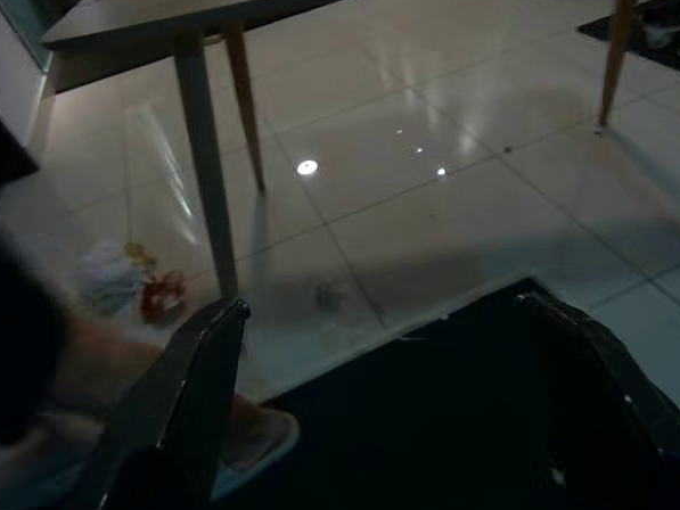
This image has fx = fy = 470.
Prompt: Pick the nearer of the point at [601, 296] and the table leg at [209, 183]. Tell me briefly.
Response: The nearer one is the table leg at [209, 183].

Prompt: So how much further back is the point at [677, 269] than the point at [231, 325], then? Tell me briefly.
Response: Estimated 36.3 inches.

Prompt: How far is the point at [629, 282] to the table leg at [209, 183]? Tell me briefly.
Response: Looks like 35.8 inches.

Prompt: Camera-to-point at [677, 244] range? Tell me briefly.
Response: 41.9 inches, roughly.

